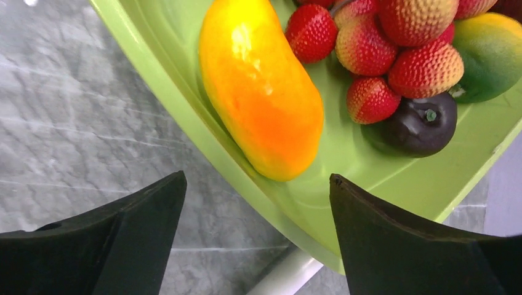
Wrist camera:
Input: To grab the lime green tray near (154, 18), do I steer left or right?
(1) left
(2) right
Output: (1) left
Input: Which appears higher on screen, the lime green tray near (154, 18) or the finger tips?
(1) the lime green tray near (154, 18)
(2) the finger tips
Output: (1) the lime green tray near (154, 18)
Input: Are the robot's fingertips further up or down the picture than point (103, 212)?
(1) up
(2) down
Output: (1) up
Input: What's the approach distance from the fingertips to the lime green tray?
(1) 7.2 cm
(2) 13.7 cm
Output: (1) 7.2 cm
